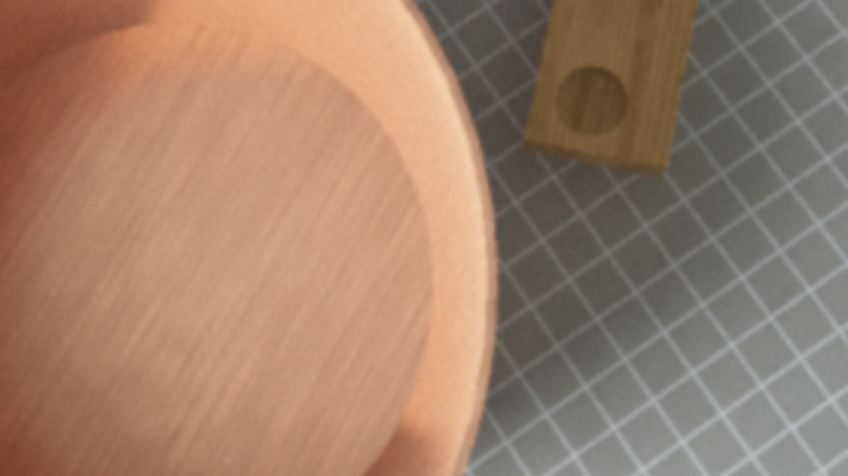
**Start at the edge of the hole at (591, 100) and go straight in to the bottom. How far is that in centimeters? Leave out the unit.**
1.0

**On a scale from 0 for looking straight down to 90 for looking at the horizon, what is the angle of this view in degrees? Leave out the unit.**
7

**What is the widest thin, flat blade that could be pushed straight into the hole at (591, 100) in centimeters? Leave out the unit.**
2.4

